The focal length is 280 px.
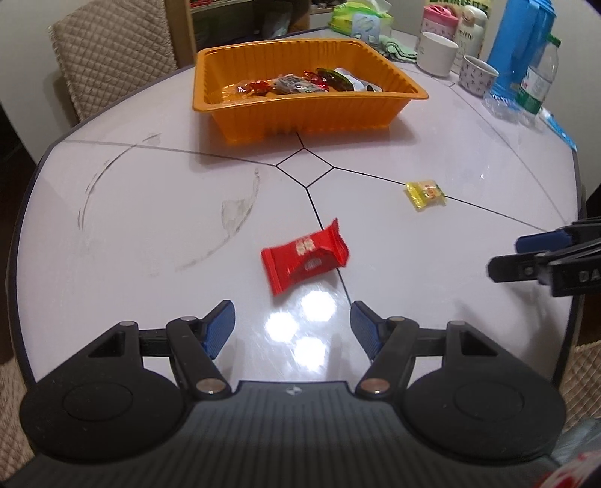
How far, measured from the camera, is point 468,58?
43.3cm

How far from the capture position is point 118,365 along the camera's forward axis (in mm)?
60

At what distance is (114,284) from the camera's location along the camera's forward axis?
8.49 inches

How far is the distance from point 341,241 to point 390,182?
12.3 centimetres

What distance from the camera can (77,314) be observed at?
0.644ft

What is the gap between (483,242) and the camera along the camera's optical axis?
9.92 inches

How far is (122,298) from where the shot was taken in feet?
0.684

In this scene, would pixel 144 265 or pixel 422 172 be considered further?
pixel 422 172

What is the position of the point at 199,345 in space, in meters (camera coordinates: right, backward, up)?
(-0.029, -0.079, -0.034)

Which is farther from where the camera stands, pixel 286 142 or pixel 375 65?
pixel 375 65

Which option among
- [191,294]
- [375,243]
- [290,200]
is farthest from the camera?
[290,200]

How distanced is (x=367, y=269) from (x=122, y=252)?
228mm

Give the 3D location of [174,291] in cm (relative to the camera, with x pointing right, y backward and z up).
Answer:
(-10.0, -21.6, -4.5)

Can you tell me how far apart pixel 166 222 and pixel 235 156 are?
0.109m

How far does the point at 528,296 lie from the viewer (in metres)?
0.217

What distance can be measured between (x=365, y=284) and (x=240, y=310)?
0.341 feet

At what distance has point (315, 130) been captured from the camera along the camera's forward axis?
32.7cm

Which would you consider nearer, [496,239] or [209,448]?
[209,448]

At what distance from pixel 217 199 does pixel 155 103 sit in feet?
0.836

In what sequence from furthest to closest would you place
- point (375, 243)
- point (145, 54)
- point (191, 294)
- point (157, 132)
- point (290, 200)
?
point (145, 54)
point (157, 132)
point (290, 200)
point (375, 243)
point (191, 294)

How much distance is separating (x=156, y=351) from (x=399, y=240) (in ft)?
0.737

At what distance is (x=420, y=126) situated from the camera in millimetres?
357

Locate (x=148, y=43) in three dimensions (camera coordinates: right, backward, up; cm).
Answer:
(-53.5, -74.4, 71.3)
